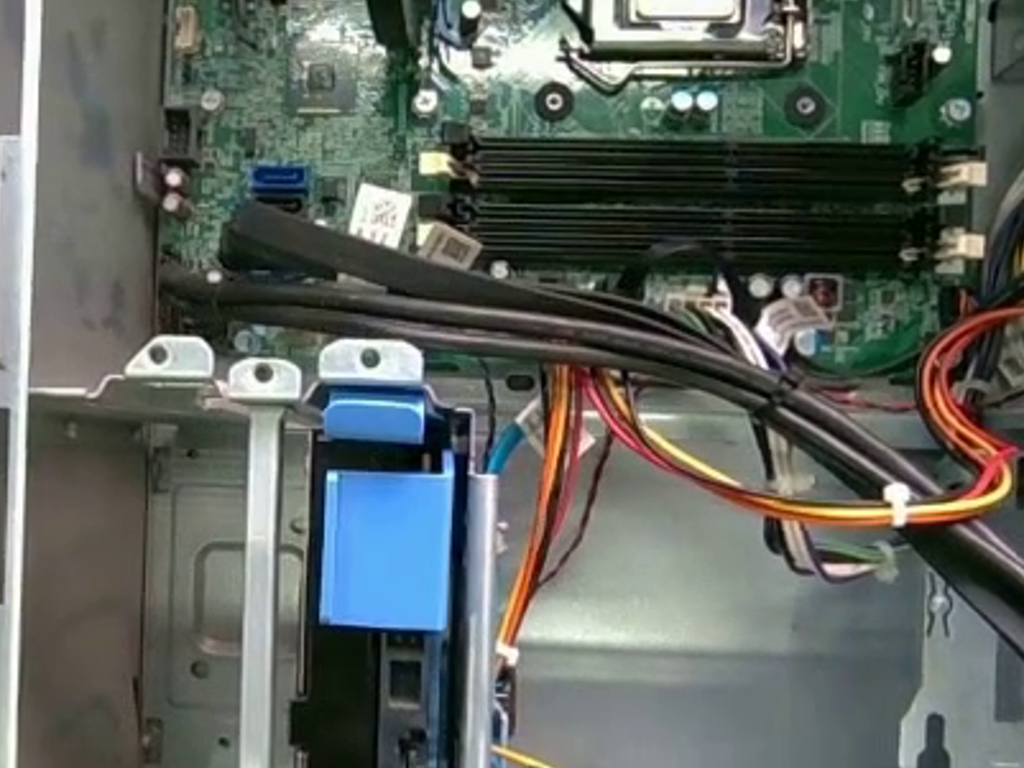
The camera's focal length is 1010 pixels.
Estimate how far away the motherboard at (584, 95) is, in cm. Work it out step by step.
Physical size ≈ 24.3 cm
Endpoints: (167, 83), (979, 107)
Size in pixels = √((979 - 167)² + (107 - 83)²) = 812 px
Depth = focal length · physical size / size in pixels = 1010 · 24.3 / 812 = 30.2 cm
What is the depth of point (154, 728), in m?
0.323
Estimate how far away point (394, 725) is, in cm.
17.2
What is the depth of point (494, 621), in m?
0.180
